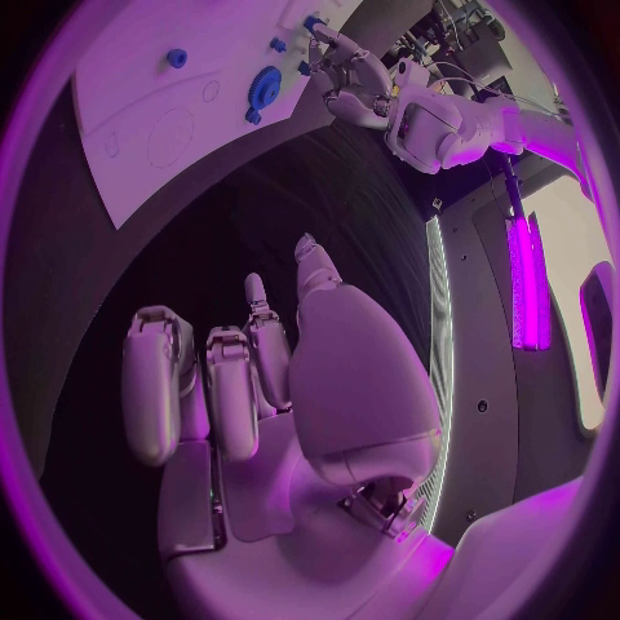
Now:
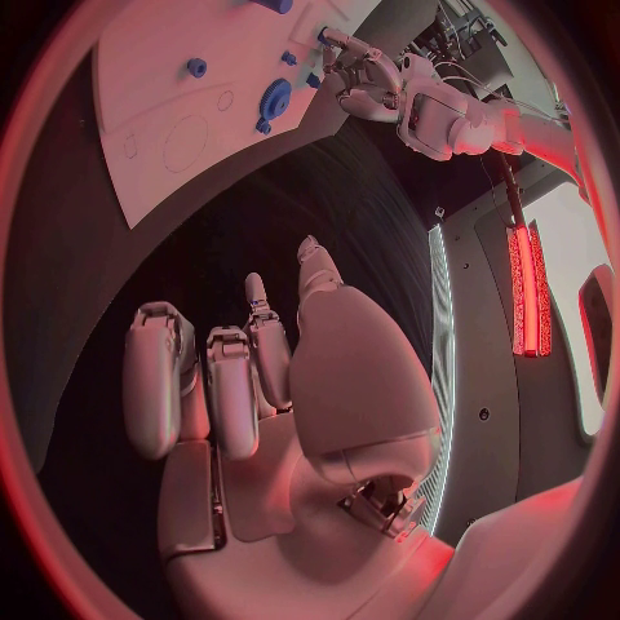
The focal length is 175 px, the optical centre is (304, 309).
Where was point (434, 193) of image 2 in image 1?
[432, 184]
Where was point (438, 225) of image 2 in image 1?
[435, 216]
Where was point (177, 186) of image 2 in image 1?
[164, 182]
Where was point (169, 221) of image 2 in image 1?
[158, 218]
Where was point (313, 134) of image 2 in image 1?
[306, 125]
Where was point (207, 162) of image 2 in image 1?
[194, 155]
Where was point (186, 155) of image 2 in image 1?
[172, 149]
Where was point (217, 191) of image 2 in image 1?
[207, 185]
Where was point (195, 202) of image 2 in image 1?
[184, 197]
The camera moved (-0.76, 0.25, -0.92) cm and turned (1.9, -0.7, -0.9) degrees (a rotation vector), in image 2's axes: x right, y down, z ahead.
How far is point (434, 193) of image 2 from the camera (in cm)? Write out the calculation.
Match in image 1: (432, 184)
Lens distortion: too large to triangulate
Depth by eye: about 223.1 cm
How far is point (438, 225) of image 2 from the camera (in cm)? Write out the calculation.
Match in image 1: (435, 216)
Lens distortion: too large to triangulate
Depth by eye: about 253.8 cm
